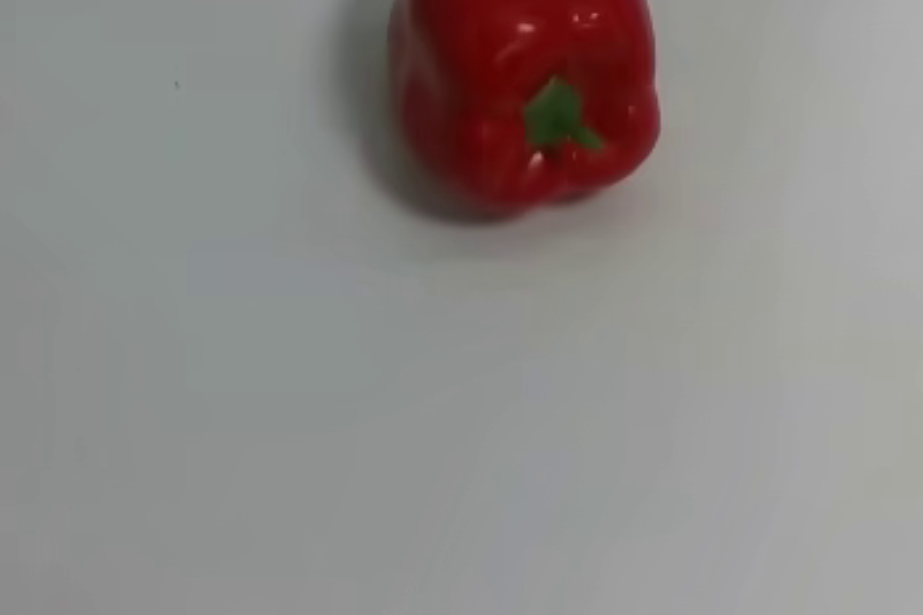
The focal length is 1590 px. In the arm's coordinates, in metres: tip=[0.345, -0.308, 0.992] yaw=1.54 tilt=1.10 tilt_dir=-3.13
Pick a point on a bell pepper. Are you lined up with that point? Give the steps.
Bell pepper: at (526, 96)
Going straight down, the gripper lands: below the image
Gap right in the image: about 0.026 m
Gap up in the image: about 0.222 m
Image right, in the arm's axes = (cos(yaw), sin(yaw)) = (cos(1.54), sin(1.54)) = (0.031, 1.000)
Image up, in the arm's axes = (-sin(yaw), cos(yaw)) = (-1.000, 0.031)
Move = gap right * image right + gap up * image up = 0.026 * (0.031, 1.000) + 0.222 * (-1.000, 0.031) = (-0.221, 0.033) m
Target = tip + move = (0.345, -0.308) + (-0.221, 0.033) = (0.124, -0.275) m
Distance to move = sqrt((-0.221)^2 + 0.033^2) = 0.223 m
Lined up (within 0.02 m)? 0.223 >= 0.02, so no
